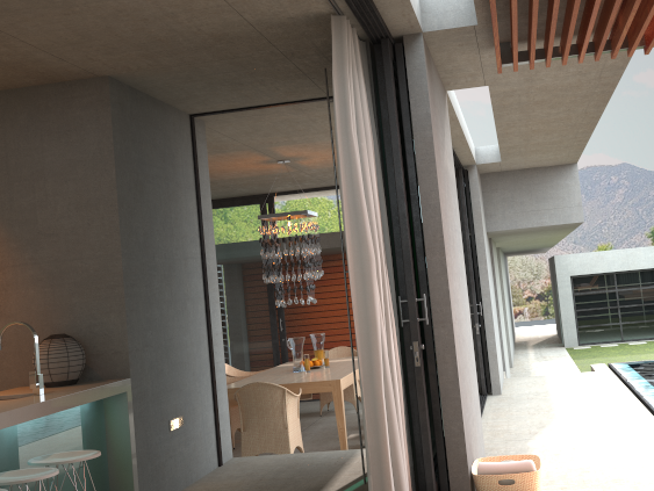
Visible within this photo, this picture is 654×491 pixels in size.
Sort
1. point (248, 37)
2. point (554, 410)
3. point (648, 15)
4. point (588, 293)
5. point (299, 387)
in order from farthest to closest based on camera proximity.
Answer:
point (588, 293)
point (554, 410)
point (299, 387)
point (248, 37)
point (648, 15)

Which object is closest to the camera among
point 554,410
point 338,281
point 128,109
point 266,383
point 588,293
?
point 128,109

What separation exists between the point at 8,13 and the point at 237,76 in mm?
2274

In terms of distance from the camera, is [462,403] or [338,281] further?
[338,281]

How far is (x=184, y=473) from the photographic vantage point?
7732 millimetres

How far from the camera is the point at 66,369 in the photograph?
6643 millimetres

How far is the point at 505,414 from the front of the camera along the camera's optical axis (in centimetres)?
1241

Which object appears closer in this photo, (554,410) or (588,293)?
(554,410)

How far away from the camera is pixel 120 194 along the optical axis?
6984 millimetres

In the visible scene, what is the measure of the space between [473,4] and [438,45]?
54 centimetres

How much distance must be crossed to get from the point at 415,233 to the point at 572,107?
14.3 feet

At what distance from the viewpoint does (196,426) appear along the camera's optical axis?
8121 millimetres

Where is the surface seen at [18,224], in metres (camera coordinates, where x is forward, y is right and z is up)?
(7.05, -2.12, 0.15)

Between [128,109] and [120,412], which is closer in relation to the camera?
[120,412]

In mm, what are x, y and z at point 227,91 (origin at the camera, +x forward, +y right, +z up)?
(7861, -770, 1192)

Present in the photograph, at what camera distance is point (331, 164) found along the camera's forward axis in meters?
13.1

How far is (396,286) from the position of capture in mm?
6726

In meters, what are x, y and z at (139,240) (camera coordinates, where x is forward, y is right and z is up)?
(7.27, -1.32, 0.04)

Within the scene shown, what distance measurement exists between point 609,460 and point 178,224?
4204mm

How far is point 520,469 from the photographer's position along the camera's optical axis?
6.41 m

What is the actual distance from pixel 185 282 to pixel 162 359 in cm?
86

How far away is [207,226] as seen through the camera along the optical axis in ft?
29.2

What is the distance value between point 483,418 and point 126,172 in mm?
6621
